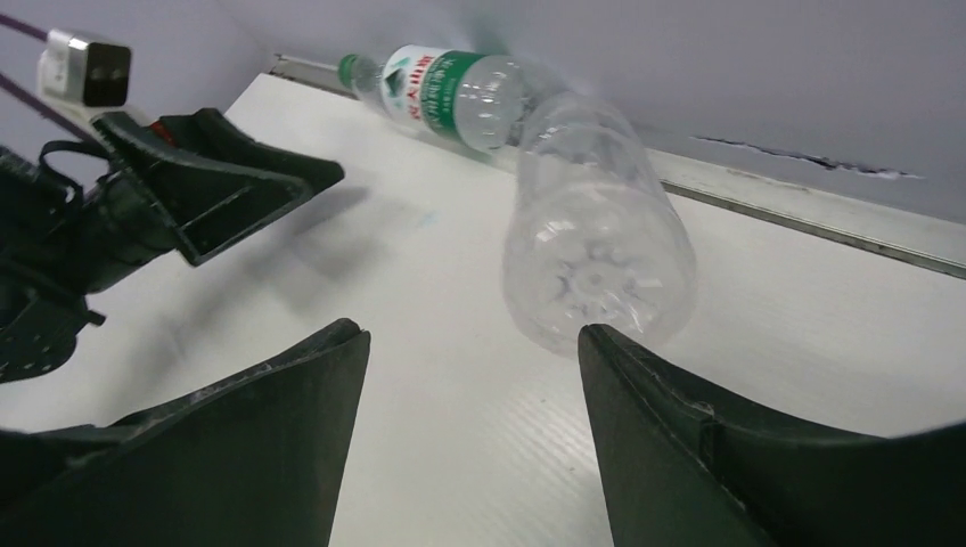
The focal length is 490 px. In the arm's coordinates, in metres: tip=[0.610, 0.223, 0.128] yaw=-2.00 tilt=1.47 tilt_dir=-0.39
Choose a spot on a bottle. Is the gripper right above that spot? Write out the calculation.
Bottle: pixel (448, 91)
Spot straight below the gripper: (580, 430)
Gap right in the picture ≈ -0.046 m
Gap up in the picture ≈ 0.210 m
Picture right, in the arm's axes = (cos(yaw), sin(yaw)) = (cos(-2.00), sin(-2.00)) = (-0.416, -0.909)
Picture up, in the arm's axes = (-sin(yaw), cos(yaw)) = (0.909, -0.416)
Move = gap right * picture right + gap up * picture up = -0.046 * (-0.416, -0.909) + 0.210 * (0.909, -0.416) = (0.210, -0.046) m
New position = tip + move = (0.610, 0.223) + (0.210, -0.046) = (0.820, 0.177) m
Length of the move = sqrt(0.210^2 + (-0.046)^2) = 0.215 m
Lined up (within 0.02 m)? 0.215 >= 0.02, so no
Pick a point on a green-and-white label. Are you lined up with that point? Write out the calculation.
Green-and-white label: pixel (424, 71)
Spot straight below the gripper: (580, 430)
Gap right in the picture ≈ -0.064 m
Gap up in the picture ≈ 0.238 m
Picture right, in the arm's axes = (cos(yaw), sin(yaw)) = (cos(-2.00), sin(-2.00)) = (-0.416, -0.909)
Picture up, in the arm's axes = (-sin(yaw), cos(yaw)) = (0.909, -0.416)
Move = gap right * picture right + gap up * picture up = -0.064 * (-0.416, -0.909) + 0.238 * (0.909, -0.416) = (0.243, -0.041) m
New position = tip + move = (0.610, 0.223) + (0.243, -0.041) = (0.853, 0.182) m
Length of the move = sqrt(0.243^2 + (-0.041)^2) = 0.246 m
Lined up (within 0.02 m)? 0.246 >= 0.02, so no
